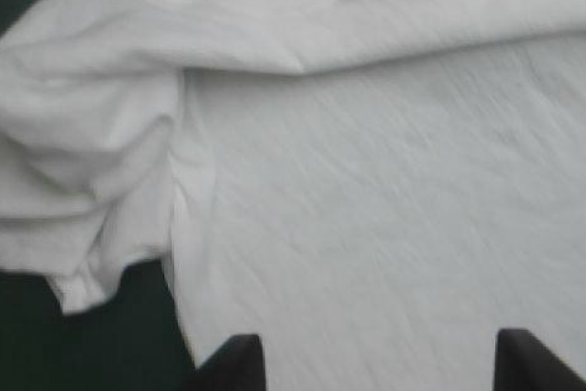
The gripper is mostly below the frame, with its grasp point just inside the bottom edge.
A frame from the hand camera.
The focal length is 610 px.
How far forward must the end effector still travel before its fingertips draw even with the crumpled sleeve at (70,169)?
1: 20.5 cm 2: 12.8 cm
1: 20.5 cm
What about the shirt at (480,169), within 10 cm of the jaw tips?
1: Yes 2: No
2: No
Where's the crumpled sleeve at (70,169) relative to the claw, left or right?
1: left 2: right
1: left
